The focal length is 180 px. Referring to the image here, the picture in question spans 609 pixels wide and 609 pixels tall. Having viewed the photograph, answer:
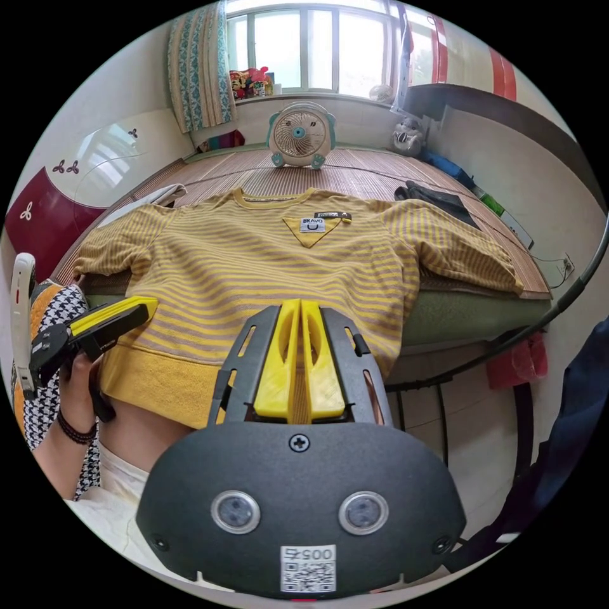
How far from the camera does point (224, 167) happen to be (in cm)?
75.7

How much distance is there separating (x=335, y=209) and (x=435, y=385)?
83.5cm

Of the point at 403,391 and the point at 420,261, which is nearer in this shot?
the point at 420,261

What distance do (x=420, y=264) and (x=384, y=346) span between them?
20.3 cm

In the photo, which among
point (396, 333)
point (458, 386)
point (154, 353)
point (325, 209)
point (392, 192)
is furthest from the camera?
point (458, 386)

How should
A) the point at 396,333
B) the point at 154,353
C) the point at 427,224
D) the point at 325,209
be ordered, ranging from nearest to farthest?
the point at 154,353 < the point at 396,333 < the point at 427,224 < the point at 325,209

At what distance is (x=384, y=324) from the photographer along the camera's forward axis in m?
0.240

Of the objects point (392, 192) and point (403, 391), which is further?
point (403, 391)

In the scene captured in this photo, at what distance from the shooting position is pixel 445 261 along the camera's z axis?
0.275 meters

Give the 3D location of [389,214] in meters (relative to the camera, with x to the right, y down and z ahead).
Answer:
(0.199, -0.226, 0.369)

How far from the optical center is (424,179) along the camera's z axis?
0.693 meters

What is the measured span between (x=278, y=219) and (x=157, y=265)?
290 mm

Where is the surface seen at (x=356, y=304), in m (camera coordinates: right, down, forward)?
(0.070, -0.005, 0.247)

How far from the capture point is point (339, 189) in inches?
20.18

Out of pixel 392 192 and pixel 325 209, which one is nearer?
pixel 325 209

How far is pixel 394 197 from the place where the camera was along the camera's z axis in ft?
1.580

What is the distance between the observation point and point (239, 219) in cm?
41.1

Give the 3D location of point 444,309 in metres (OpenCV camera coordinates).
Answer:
(0.282, 0.002, 0.301)

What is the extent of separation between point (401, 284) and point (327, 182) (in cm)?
51.1

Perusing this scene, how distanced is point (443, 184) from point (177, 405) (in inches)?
53.35

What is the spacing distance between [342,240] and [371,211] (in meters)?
0.158

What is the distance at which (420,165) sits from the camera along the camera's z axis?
900mm

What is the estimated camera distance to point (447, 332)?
1.048ft
